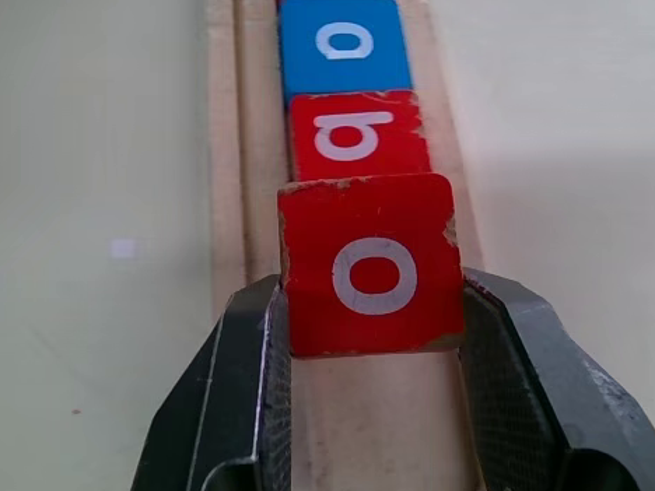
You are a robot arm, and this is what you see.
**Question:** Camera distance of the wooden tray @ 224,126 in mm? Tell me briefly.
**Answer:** 134 millimetres or so.

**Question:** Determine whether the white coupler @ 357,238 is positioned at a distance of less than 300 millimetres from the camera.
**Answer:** The camera can't see the white coupler from here.

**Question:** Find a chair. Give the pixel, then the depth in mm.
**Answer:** I don't see any chair in this image.

